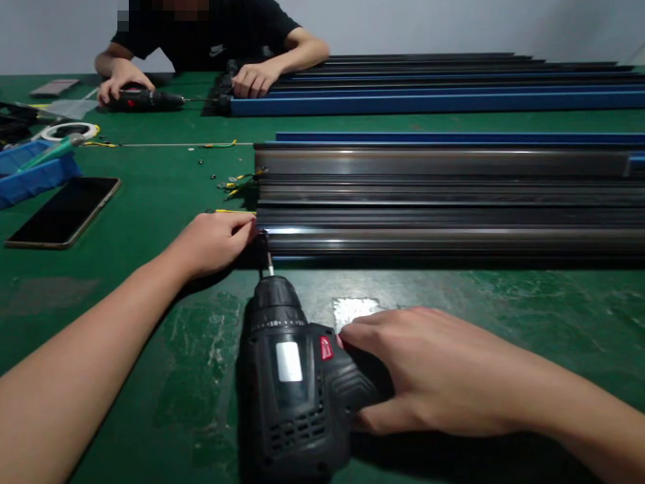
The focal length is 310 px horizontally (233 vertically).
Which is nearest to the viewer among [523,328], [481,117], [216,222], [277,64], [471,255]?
[216,222]

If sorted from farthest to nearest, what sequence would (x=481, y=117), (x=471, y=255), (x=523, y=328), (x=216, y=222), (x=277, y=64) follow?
(x=481, y=117)
(x=277, y=64)
(x=471, y=255)
(x=523, y=328)
(x=216, y=222)

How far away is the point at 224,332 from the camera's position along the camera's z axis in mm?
278

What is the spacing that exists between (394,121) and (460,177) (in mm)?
313

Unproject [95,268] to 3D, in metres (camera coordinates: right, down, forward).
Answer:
(-0.249, 0.041, 0.304)

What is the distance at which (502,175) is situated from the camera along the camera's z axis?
1.529ft

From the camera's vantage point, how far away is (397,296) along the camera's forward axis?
1.108 feet

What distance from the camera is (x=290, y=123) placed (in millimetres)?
640

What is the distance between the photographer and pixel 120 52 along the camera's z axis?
0.720 metres

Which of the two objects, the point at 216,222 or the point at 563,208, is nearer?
the point at 216,222

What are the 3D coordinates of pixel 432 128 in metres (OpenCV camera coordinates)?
(0.229, -0.323, 0.684)

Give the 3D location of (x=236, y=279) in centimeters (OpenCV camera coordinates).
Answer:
(-9.2, 5.3, 32.1)

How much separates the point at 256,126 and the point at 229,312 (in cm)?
52.3

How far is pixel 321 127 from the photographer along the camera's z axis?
63.3 cm

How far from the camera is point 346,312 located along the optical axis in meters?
0.314

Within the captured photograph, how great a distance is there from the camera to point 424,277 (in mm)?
361

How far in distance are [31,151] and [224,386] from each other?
20.34 inches

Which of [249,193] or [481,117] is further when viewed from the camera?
[481,117]

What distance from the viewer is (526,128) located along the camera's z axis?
2.378ft

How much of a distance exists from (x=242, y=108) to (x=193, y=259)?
0.518 meters

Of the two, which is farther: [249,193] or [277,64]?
[277,64]

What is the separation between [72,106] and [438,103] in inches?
32.44

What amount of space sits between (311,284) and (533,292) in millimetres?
222
